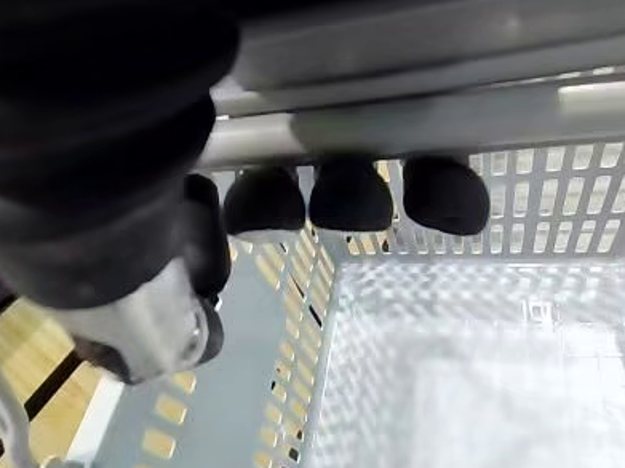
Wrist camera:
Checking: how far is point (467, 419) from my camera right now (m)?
0.324 metres.
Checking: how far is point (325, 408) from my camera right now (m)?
0.338 metres.
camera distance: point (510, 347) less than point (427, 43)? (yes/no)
No.
